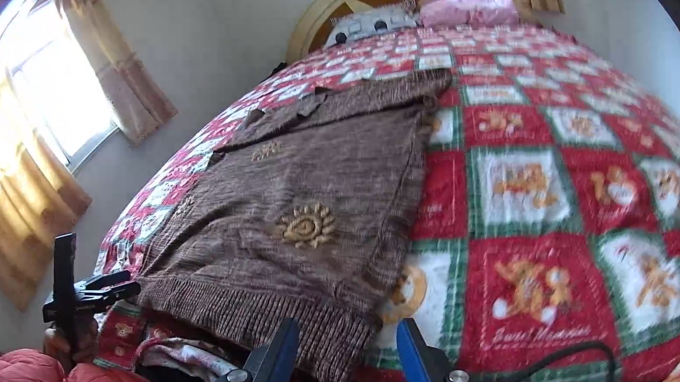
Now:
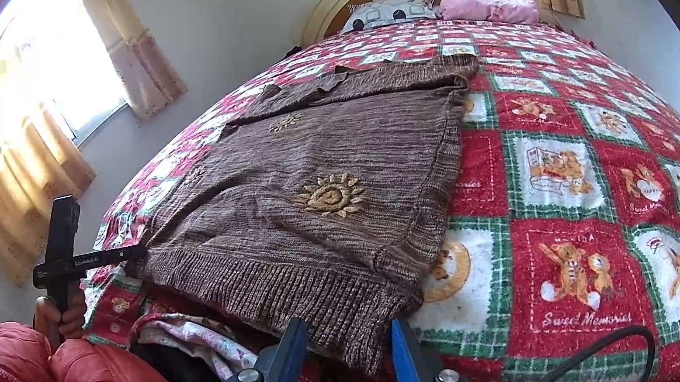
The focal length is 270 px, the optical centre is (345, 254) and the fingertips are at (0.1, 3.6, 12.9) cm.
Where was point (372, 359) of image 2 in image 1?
[338, 379]
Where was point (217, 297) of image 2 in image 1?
[208, 321]
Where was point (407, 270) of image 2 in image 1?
[361, 301]
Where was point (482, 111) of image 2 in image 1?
[449, 129]
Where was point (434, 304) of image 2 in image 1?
[391, 326]
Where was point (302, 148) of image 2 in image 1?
[281, 179]
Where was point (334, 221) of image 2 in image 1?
[304, 254]
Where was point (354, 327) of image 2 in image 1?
[321, 348]
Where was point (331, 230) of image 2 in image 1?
[301, 262]
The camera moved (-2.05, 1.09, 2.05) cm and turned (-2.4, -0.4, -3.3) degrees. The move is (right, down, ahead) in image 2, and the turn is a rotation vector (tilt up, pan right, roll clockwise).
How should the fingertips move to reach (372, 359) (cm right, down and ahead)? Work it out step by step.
In image 1: (338, 379)
Lens distortion: small
With the camera's turn undone = (338, 379) rotated by (2.4, 0.4, 3.3) degrees = (333, 365)
Disparity in x = 333 - 372 = -39 px
Pixels from centre = 333 - 345 = -12 px
Depth = (focal length * move right - pixels from centre * move ahead) / disparity = (270 * (-2.05) - (-12) * 2.05) / (-39) = (-553.5 - (-24.6)) / (-39) = -528.9 / (-39) = 13.6 cm
Right of the camera ≈ 1.4 cm
Down from the camera ≈ 5.6 cm
From the fingertips = (right, down, depth) - fingertips = (1.4, 5.6, 13.6) - (0.1, 3.6, 12.9) = (1.3, 2.0, 0.7) cm
Would closing now pinch that exact spot? no
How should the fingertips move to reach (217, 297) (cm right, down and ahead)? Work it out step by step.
In image 1: (208, 321)
Lens distortion: too large to triangulate
Depth by eye ≈ 19.1 cm
Right of the camera ≈ -9.9 cm
Down from the camera ≈ 3.3 cm
From the fingertips = (right, down, depth) - fingertips = (-9.9, 3.3, 19.1) - (0.1, 3.6, 12.9) = (-10.0, -0.3, 6.2) cm
Would closing now pinch that exact spot? no
